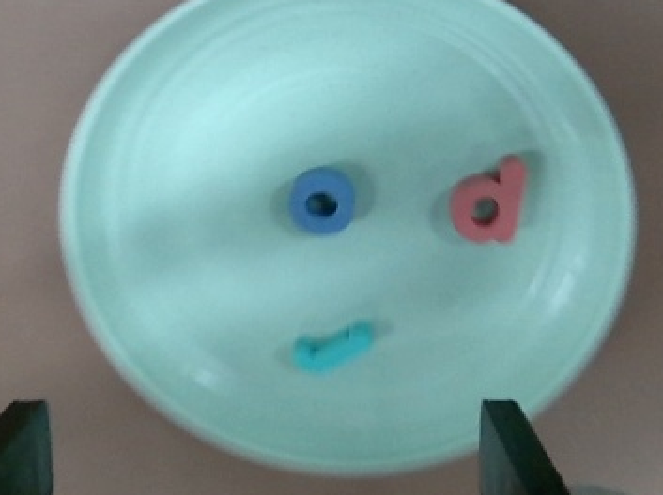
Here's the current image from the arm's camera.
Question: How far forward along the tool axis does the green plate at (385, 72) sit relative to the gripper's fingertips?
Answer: Roughly 9.6 centimetres.

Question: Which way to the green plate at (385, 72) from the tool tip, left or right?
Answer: For the green plate at (385, 72), it's right.

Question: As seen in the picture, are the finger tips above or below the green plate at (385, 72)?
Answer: The finger tips appear below the green plate at (385, 72) in the picture.

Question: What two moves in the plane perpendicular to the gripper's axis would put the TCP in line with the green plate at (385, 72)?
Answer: Move 3.5 centimetres to the right and 7.8 centimetres up.

